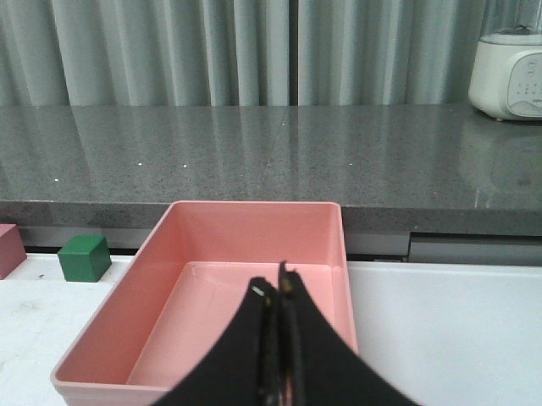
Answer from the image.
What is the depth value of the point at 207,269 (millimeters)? Approximately 616 millimeters
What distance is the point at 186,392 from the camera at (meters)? Approximately 0.065 meters
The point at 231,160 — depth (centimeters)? Approximately 78.3 centimeters
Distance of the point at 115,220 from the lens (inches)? Approximately 25.1 inches
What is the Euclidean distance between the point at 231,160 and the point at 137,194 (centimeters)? Approximately 19.8 centimeters
